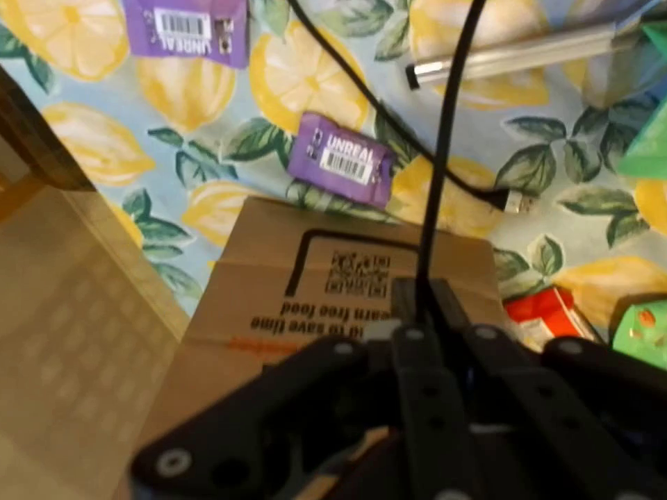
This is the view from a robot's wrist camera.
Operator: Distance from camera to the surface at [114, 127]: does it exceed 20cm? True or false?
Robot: true
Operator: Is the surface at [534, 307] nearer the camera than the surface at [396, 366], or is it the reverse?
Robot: surface at [396, 366]
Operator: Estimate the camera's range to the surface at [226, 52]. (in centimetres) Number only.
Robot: 30.1
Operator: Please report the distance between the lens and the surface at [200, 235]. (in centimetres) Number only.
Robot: 39.9
